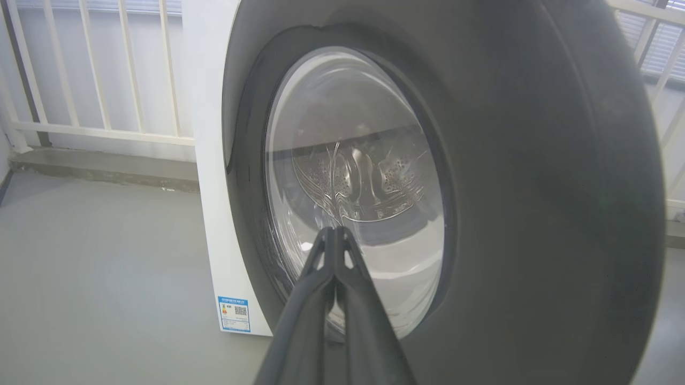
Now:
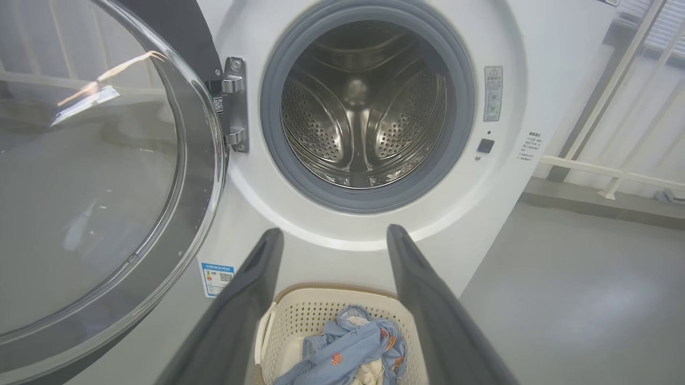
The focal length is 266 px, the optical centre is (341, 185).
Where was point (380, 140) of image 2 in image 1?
[385, 176]
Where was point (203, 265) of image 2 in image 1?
[219, 298]
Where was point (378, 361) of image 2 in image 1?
out of view
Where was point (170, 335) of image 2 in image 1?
[186, 370]
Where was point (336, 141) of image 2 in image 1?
[346, 178]
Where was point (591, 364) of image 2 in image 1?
out of view
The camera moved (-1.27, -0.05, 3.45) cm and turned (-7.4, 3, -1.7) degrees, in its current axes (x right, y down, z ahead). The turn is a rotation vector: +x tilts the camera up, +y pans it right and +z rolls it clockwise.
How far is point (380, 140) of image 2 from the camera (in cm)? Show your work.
Same point in image 1: (385, 176)
Lens distortion: small
With the camera's turn undone = (385, 176) rotated by (7.4, -3, 1.7) degrees = (372, 143)
Disparity in x = 372 - 380 = -8 px, too small to triangulate
Depth by eye ~ 71.7 cm
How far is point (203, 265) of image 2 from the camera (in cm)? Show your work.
Same point in image 1: (219, 298)
Lens distortion: small
With the camera's turn undone = (219, 298) rotated by (7.4, -3, 1.7) degrees = (205, 258)
Disparity in y = 258 - 265 = -7 px, too small to triangulate
Depth by eye ~ 53.0 cm
